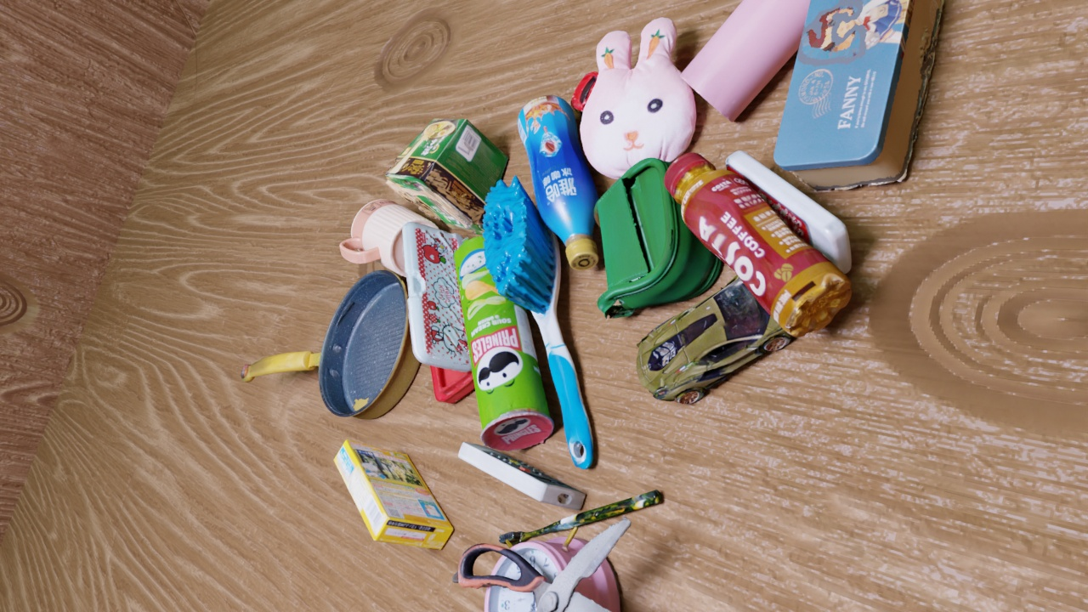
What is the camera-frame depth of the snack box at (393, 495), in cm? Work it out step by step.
Opposite edges: (357, 443), (423, 547)
Actual size across the line of sight ≈ 13.3 cm
Apparent size = √((423 − 357)² + (547 − 443)²) = 123 px
Focal length ≈ 780 px
Depth = focal length × actual size / apparent size = 780 × 13.3 / 123 = 84.3 cm
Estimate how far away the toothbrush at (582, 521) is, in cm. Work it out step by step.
Opposite edges: (502, 543), (664, 496)
Actual size across the line of sight ≈ 15.1 cm
Apparent size = √((664 − 502)² + (543 − 496)²) = 169 px
Depth = focal length × actual size / apparent size = 780 × 15.1 / 169 = 69.7 cm
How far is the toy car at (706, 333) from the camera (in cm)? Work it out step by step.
Opposite edges: (643, 386), (765, 310)
Actual size across the line of sight ≈ 11.7 cm
Apparent size = √((765 − 643)² + (386 − 310)²) = 144 px
Depth = focal length × actual size / apparent size = 780 × 11.7 / 144 = 63.4 cm
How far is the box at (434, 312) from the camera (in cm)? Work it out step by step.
Opposite edges: (431, 227), (445, 402)
Actual size across the line of sight ≈ 20.1 cm
Apparent size = √((445 − 431)² + (402 − 227)²) = 176 px
Depth = focal length × actual size / apparent size = 780 × 20.1 / 176 = 89.1 cm
